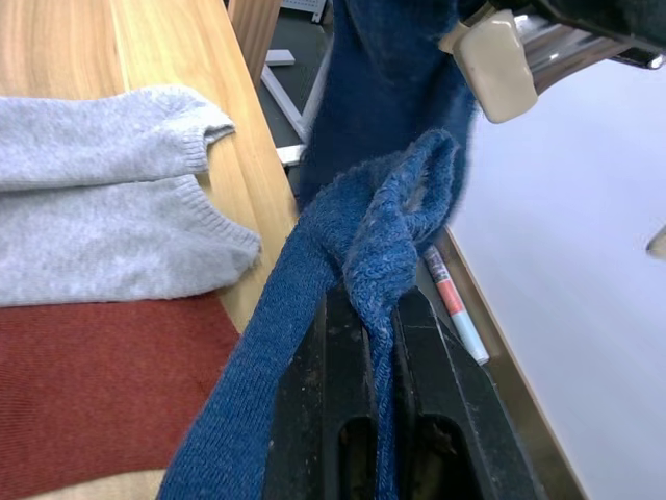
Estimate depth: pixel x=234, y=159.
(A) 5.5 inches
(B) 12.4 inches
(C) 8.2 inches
B
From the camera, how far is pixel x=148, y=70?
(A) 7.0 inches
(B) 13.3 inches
B
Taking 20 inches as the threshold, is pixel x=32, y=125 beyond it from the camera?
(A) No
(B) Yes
A
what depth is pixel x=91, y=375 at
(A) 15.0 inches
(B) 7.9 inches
B
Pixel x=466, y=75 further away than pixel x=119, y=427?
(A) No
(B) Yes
A
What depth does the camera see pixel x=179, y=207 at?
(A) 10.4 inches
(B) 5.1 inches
A
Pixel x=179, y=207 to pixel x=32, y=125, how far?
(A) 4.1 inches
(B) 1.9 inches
A
